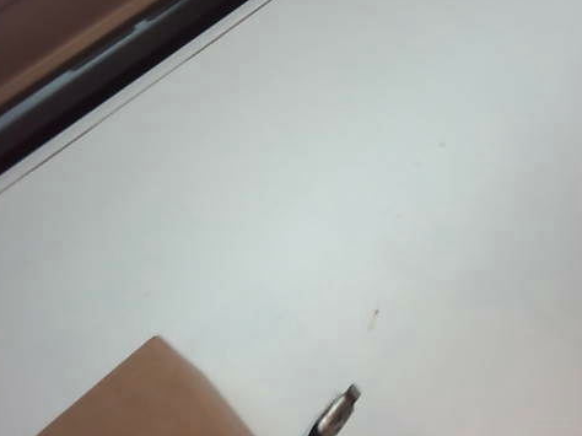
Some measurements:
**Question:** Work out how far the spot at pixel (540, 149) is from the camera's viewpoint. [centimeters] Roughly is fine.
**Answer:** The spot at pixel (540, 149) appears at a camera distance of 36 centimeters.

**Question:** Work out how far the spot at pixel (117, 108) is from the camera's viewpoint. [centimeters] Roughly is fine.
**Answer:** The spot at pixel (117, 108) appears at a camera distance of 44 centimeters.

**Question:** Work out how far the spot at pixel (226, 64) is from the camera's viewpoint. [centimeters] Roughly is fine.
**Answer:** The spot at pixel (226, 64) appears at a camera distance of 44 centimeters.

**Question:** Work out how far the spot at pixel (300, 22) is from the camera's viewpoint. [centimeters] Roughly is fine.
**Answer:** The spot at pixel (300, 22) appears at a camera distance of 46 centimeters.

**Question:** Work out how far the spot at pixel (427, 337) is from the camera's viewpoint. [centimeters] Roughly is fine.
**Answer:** The spot at pixel (427, 337) appears at a camera distance of 30 centimeters.

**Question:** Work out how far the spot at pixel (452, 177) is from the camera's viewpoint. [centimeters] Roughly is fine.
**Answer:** The spot at pixel (452, 177) appears at a camera distance of 36 centimeters.

